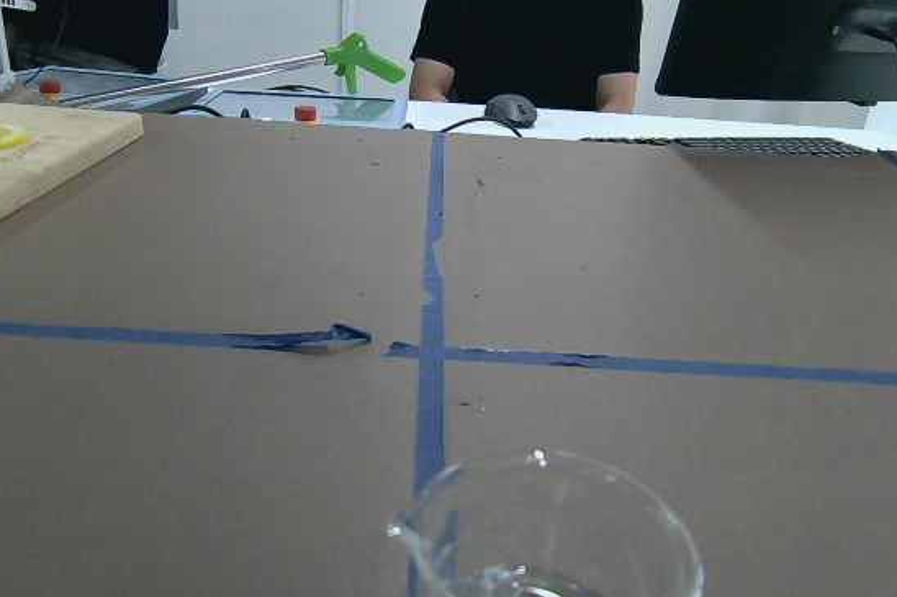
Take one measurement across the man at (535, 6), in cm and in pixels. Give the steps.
Physical span ≈ 44.7 cm
Endpoints: (428, 0), (640, 13)
Apparent span = √((640 - 428)² + (13 - 0)²) = 212 px
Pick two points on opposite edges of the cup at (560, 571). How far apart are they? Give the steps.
Physical span ≈ 7.9 cm
Endpoints: (416, 571), (701, 571)
Apparent span = 701 - 416 = 285 px
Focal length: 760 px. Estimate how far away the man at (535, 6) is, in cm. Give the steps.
Depth = focal length · physical span / apparent span = 760 · 44.7 / 212 = 160.2 cm
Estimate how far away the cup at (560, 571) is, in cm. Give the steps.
Depth = focal length · physical span / apparent span = 760 · 7.9 / 285 = 21.1 cm
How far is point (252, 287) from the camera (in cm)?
36.0
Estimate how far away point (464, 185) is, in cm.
53.3
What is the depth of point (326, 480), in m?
0.236
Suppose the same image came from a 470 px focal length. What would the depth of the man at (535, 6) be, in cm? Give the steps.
Depth = focal length · physical span / apparent span = 470 · 44.7 / 212 = 99.1 cm
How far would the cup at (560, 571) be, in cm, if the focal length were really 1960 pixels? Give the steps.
Depth = focal length · physical span / apparent span = 1960 · 7.9 / 285 = 54.3 cm
